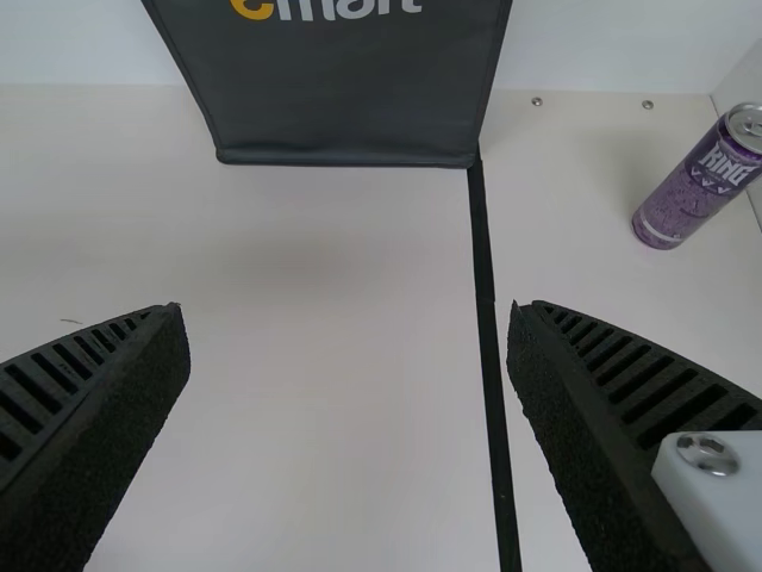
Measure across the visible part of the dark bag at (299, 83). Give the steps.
Actual size ~ 28.9 cm
Edges: (188, 83), (491, 83)
Size in pixels = 491 - 188 = 303 px
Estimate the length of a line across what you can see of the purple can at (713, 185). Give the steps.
Actual size ~ 5.3 cm
Edges: (686, 158), (729, 201)
Size in pixels = sqrt((729 - 686)**2 + (201 - 158)**2) = 61 px
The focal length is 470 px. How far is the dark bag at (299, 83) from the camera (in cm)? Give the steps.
Depth = focal length * actual size / size in pixels = 470 * 28.9 / 303 = 44.8 cm
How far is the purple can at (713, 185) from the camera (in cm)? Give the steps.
Depth = focal length * actual size / size in pixels = 470 * 5.3 / 61 = 40.8 cm
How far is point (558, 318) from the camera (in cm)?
10.5
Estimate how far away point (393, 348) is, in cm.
45.2
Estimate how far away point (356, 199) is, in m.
0.523
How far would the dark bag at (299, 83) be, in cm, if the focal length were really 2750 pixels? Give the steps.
Depth = focal length * actual size / size in pixels = 2750 * 28.9 / 303 = 262.3 cm
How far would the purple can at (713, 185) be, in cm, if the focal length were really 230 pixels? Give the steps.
Depth = focal length * actual size / size in pixels = 230 * 5.3 / 61 = 20.0 cm
